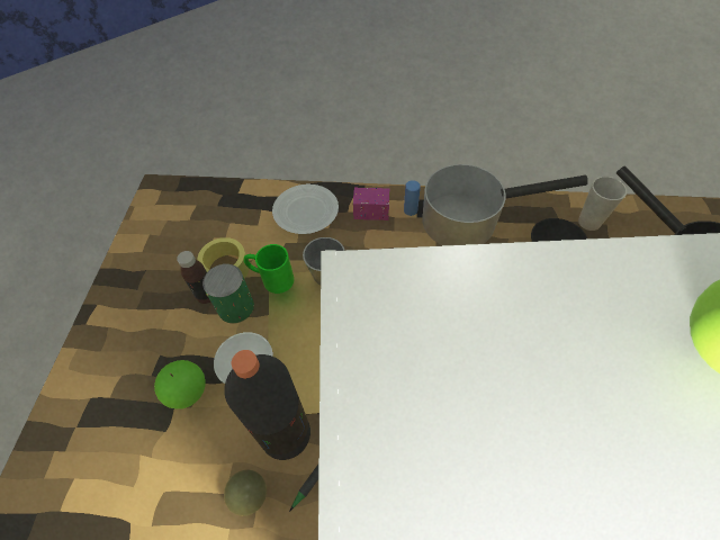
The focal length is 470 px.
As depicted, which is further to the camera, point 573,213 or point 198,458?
point 573,213

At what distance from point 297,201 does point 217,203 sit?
7.62 inches

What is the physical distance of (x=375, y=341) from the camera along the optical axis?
29.7 centimetres

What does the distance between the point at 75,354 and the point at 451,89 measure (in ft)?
7.12

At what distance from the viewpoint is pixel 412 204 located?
1.05m

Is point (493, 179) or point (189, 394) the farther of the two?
point (493, 179)

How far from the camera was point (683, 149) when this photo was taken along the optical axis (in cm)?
216.0

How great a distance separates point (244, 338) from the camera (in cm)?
89.6

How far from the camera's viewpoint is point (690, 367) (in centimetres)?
28.2

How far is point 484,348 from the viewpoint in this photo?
11.53 inches

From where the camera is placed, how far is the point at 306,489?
2.458 ft

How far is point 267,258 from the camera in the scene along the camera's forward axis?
96.5cm

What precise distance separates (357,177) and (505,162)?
683 mm

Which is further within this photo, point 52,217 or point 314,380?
point 52,217

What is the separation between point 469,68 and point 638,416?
2.62m

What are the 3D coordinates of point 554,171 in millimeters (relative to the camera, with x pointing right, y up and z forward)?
(870, 442, 2100)

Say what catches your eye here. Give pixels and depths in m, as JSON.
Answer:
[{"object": "ball", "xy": [245, 493], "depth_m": 0.704}, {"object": "box", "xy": [371, 204], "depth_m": 1.038}, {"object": "plate", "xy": [305, 208], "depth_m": 1.103}, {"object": "marker", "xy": [307, 486], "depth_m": 0.752}]

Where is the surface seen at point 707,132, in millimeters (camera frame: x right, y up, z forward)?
(1646, 653, 2220)
